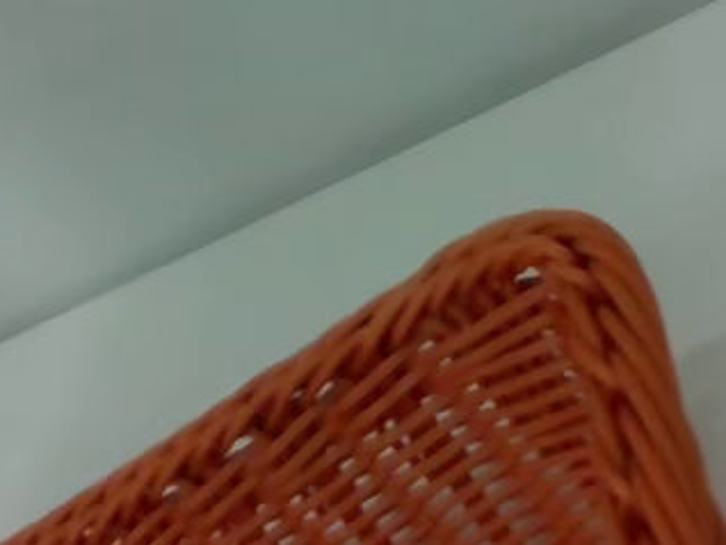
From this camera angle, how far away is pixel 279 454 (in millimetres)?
309

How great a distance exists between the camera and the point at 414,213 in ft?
1.60

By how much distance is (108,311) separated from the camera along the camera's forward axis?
0.61 metres

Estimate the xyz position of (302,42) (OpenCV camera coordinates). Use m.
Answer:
(-0.021, -0.082, 0.487)

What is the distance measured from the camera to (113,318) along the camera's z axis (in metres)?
0.60

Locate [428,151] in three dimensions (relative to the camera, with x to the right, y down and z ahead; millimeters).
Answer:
(24, -45, 512)

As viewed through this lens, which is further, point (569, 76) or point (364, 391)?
point (569, 76)

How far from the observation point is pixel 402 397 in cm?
29.8

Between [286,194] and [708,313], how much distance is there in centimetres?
23.0

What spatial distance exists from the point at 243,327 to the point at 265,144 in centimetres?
7.1

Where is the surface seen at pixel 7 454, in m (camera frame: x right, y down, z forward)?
(-0.150, 0.077, 0.592)

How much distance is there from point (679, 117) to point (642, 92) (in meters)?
0.02

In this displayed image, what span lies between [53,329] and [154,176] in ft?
0.39

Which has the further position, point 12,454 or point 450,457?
point 12,454

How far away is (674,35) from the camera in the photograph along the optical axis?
1.484 ft

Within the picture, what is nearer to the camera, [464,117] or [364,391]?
[364,391]

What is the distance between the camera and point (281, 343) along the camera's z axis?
0.50 meters

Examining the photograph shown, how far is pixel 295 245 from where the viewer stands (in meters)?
0.53

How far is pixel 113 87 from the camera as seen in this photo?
51.8cm

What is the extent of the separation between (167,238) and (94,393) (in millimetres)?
71

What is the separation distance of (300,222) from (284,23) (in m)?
0.09
